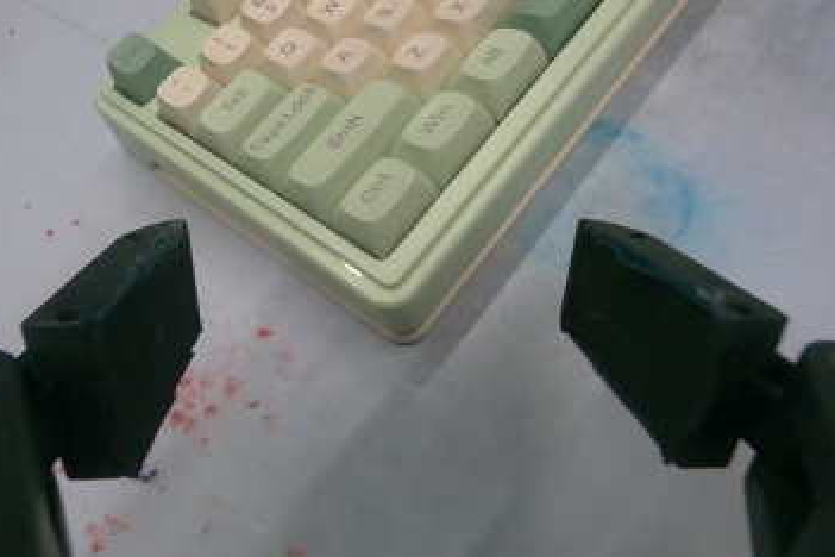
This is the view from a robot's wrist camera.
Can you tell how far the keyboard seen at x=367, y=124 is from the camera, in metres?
0.13
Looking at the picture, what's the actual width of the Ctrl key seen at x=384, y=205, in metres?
0.02
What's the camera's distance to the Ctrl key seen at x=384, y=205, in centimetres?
12
